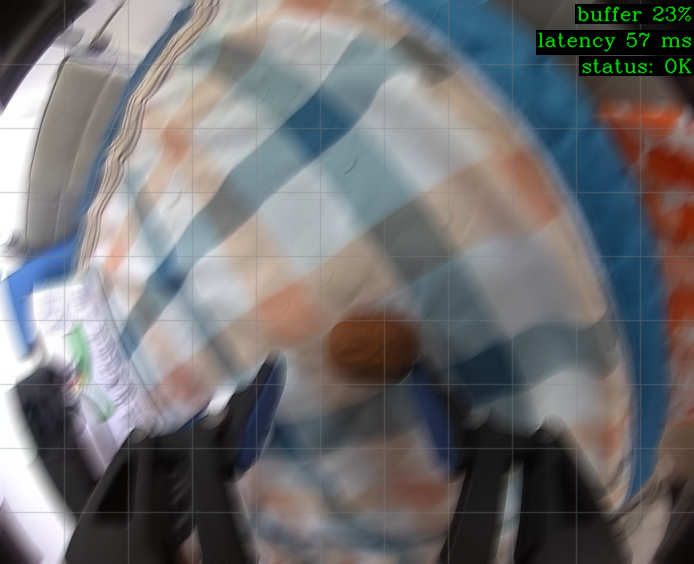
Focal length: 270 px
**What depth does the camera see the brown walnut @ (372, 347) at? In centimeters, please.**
Around 12.0 centimeters.

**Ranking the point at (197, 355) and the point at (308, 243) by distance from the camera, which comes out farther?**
The point at (197, 355).

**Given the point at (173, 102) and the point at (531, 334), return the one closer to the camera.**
The point at (531, 334).

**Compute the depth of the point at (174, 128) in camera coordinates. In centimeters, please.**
Around 15.5 centimeters.

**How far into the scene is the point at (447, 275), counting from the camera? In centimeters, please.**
Around 12.4 centimeters.

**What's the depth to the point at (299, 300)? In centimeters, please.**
Around 16.3 centimeters.

